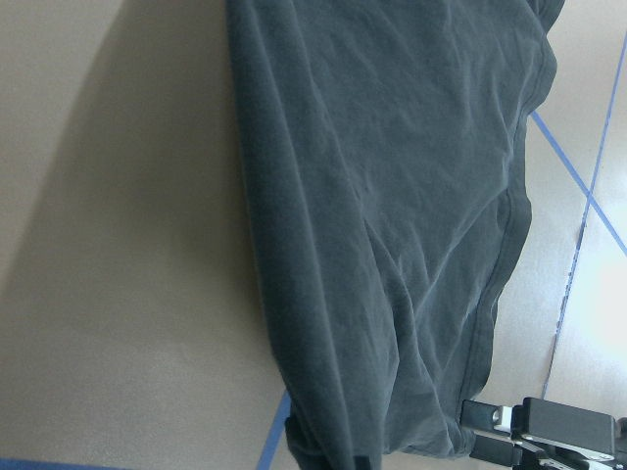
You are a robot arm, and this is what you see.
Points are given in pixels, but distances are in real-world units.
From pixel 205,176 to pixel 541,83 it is 38.8 cm.
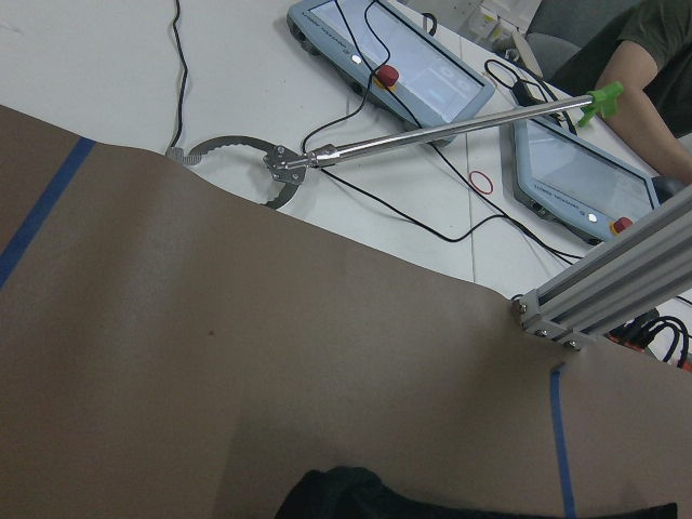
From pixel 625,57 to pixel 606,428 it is 94.0 cm.
